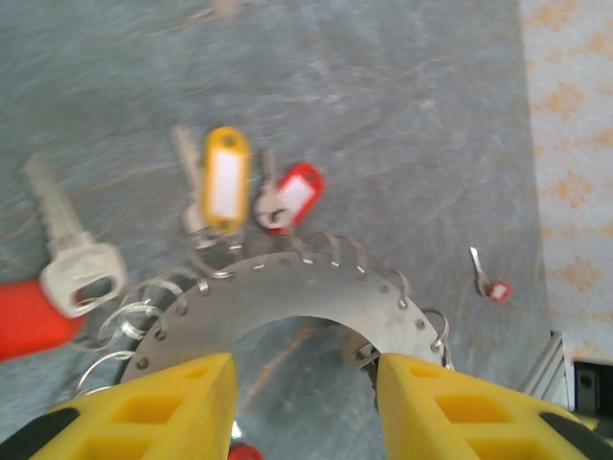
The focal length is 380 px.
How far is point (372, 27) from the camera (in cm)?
26.7
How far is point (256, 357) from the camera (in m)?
0.18
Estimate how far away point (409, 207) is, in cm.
29.2
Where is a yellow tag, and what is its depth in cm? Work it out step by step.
Pixel: (224, 198)
Edges: (222, 233), (226, 127)
Span in pixels = √((226 - 222)² + (233 - 127)²) = 106 px
Actual span ≈ 4.8 cm
Distance = focal length · actual span / span in pixels = 380 · 4.8 / 106 = 17.2 cm
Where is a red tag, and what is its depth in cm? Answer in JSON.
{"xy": [499, 289], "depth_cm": 40.6}
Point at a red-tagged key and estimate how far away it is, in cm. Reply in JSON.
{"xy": [303, 184], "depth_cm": 20.4}
